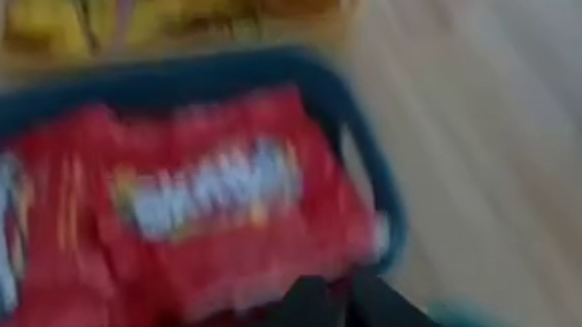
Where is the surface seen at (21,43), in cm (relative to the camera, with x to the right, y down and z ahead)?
(-10.4, -4.6, 24.7)

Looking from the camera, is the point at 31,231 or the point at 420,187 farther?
the point at 420,187

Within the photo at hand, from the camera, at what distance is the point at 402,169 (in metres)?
0.278

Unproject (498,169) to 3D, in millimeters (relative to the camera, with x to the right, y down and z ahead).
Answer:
(87, 3, 280)

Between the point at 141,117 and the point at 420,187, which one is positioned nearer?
the point at 141,117

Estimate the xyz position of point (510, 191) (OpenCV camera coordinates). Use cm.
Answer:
(9.0, 1.2, 27.3)

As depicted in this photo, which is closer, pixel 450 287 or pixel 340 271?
pixel 340 271

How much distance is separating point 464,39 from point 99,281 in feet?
0.728

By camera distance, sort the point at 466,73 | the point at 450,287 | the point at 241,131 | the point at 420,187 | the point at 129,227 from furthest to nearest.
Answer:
the point at 466,73, the point at 420,187, the point at 450,287, the point at 241,131, the point at 129,227

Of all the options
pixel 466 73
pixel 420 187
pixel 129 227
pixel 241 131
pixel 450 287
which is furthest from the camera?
pixel 466 73

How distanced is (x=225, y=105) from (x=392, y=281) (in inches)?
3.56

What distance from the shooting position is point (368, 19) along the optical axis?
334mm

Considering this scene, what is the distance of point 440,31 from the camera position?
330 millimetres

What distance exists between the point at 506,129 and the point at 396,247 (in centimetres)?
12.3

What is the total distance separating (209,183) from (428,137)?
126mm

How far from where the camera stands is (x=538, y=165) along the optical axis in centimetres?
28.2

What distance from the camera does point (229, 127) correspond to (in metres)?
0.221

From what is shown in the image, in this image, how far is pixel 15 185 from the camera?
0.671ft

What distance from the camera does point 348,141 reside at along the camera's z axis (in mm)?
224

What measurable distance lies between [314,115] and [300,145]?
21 mm

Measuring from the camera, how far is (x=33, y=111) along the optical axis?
223 mm

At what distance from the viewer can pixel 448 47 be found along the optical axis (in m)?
0.323

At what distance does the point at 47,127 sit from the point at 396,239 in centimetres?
12.3
